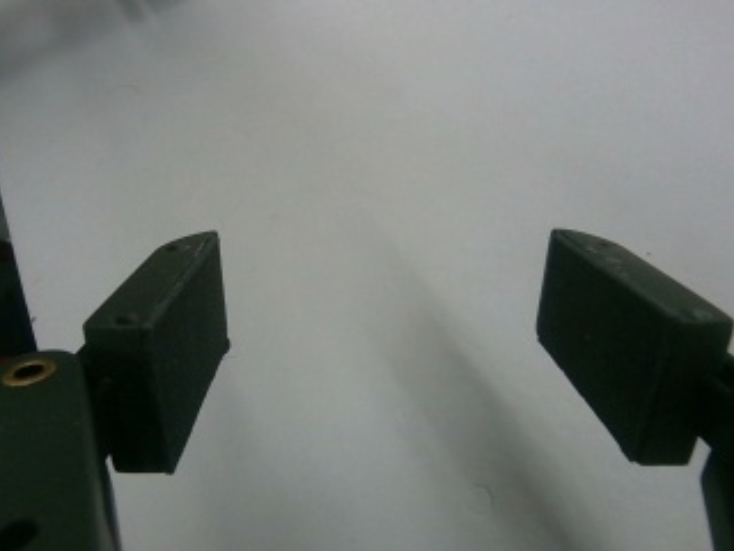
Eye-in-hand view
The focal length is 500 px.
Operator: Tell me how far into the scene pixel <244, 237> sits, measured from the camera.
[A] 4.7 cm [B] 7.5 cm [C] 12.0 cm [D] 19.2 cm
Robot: [D]
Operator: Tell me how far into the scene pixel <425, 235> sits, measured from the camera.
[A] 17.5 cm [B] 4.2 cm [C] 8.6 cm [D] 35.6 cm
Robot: [A]
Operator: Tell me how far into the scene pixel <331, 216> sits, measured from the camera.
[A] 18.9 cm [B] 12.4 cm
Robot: [A]
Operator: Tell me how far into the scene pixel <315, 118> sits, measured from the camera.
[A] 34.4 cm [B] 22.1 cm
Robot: [B]
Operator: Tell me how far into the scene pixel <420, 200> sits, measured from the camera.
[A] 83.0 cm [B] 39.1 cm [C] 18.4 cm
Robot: [C]
